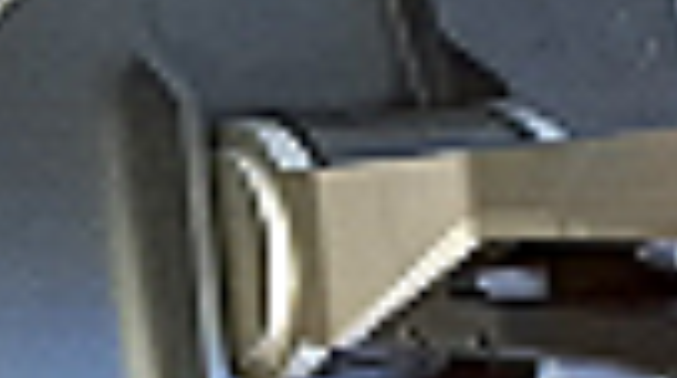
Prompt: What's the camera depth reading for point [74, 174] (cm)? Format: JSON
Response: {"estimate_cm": 42.3}

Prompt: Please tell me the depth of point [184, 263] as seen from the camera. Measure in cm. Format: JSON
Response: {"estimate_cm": 42.1}

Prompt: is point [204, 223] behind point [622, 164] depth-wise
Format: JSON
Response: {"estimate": true}

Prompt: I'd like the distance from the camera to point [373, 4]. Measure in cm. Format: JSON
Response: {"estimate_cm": 58.4}

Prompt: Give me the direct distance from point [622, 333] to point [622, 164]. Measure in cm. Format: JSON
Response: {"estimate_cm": 5.4}

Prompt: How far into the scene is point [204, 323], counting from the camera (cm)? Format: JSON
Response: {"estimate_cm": 41.5}

